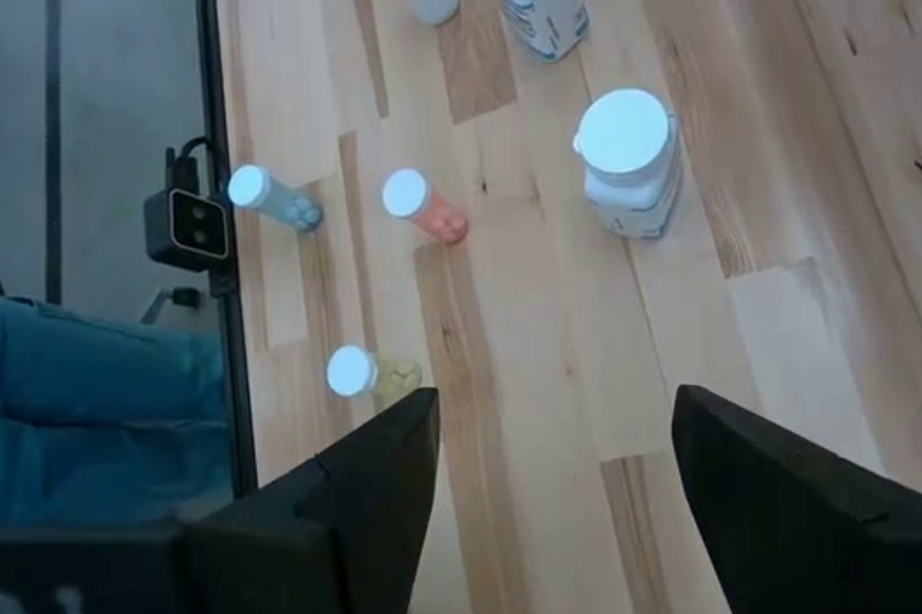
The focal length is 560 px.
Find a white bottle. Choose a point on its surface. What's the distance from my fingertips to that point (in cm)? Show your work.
Where the fingertips would meet: pixel (560, 411), depth: about 10.9 cm
White bottle: pixel (259, 191), depth: about 33.9 cm
Ahead = object depth - fingertip depth = 33.9 - 10.9 = 23.0 cm
Right of the fingertips: about -16.0 cm
Down from the fingertips: about -9.4 cm
Straight-line distance = sqrt(ahead^2 + right^2 + down^2) = sqrt(23.0^2 + (-16.0)^2 + (-9.4)^2) = 29.6 cm
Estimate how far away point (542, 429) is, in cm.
31.9
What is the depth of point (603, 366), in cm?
31.3
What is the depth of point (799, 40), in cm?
30.4
